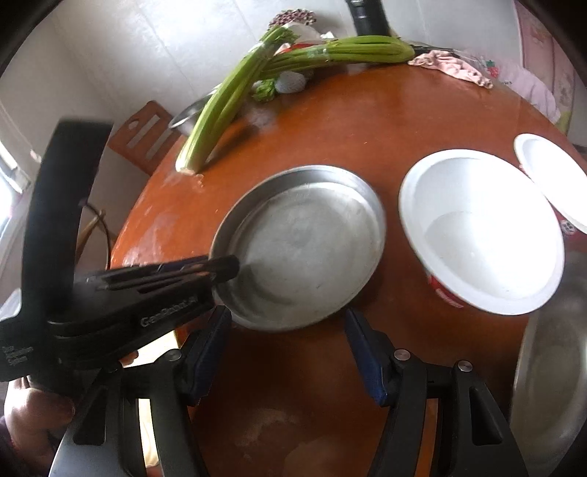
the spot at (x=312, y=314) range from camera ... 0.14 m
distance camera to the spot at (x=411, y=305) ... 0.13 m
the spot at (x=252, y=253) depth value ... 0.19 m
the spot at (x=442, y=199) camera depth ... 0.13 m
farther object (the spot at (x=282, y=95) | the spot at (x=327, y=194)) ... the spot at (x=282, y=95)
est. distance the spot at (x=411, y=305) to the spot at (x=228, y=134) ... 0.40 m
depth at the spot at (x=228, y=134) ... 0.37 m
